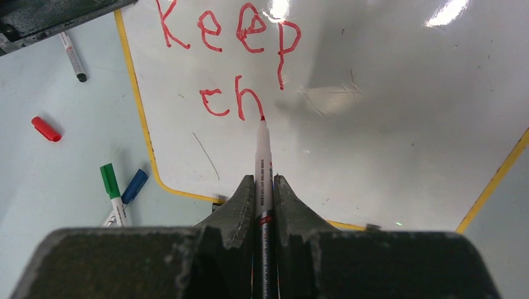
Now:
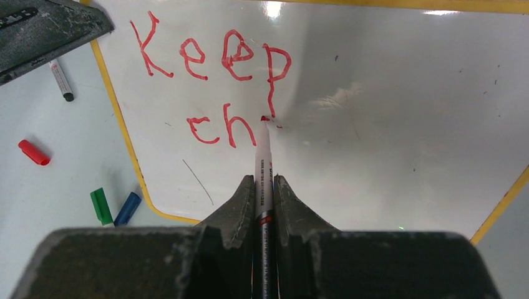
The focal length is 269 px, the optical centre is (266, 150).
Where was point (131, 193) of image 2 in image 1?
[139, 170]
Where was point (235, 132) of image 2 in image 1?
[244, 105]
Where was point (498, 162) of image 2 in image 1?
[491, 138]
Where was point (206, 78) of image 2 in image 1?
[220, 50]
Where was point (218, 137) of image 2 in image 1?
[228, 110]
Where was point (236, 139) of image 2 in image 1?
[245, 111]
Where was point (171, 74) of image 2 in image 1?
[187, 45]
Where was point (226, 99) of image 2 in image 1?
[238, 71]
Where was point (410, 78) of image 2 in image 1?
[411, 52]
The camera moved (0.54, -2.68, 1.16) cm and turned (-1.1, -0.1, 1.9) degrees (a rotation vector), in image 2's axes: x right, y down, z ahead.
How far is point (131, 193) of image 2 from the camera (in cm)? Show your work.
Match in image 1: (139, 170)
Lens distortion: small
Corrected for the turn = (139, 170) rotated by (1.1, 0.1, -1.9) degrees = (140, 169)
Parallax in y = 169 - 193 = -24 px
Pixels from centre = 169 - 150 = 19 px
Depth = (focal length * move down - pixels from centre * move ahead) / parallax = (269 * (-2.68) - 19 * 1.16) / (-24) = (-720.92 - 22.04) / (-24) = -742.96 / (-24) = 31.0 cm
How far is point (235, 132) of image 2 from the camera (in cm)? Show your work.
Match in image 1: (244, 105)
Lens distortion: small
Corrected for the turn = (244, 105) rotated by (1.1, 0.1, -1.9) degrees = (243, 100)
Parallax in y = 100 - 132 = -32 px
Pixels from centre = 100 - 150 = -50 px
Depth = (focal length * move down - pixels from centre * move ahead) / parallax = (269 * (-2.68) - (-50) * 1.16) / (-32) = (-720.92 - (-58)) / (-32) = -662.92 / (-32) = 20.7 cm
